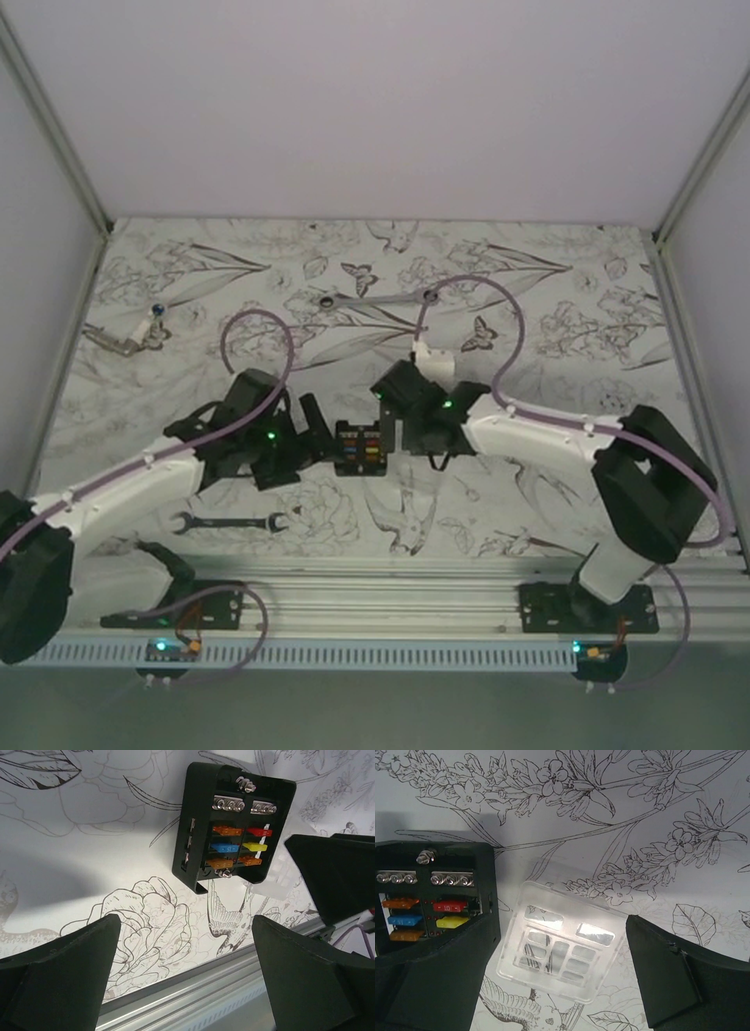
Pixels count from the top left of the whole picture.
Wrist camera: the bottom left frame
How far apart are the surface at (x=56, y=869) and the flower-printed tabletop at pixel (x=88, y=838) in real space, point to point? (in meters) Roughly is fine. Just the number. 0.03
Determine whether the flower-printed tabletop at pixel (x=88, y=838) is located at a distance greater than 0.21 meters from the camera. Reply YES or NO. NO
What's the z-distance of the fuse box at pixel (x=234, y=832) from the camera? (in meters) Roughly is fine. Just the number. 0.17
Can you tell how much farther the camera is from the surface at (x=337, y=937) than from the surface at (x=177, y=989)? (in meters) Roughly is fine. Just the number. 0.22
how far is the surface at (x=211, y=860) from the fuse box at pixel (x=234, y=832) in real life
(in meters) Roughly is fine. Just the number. 0.03
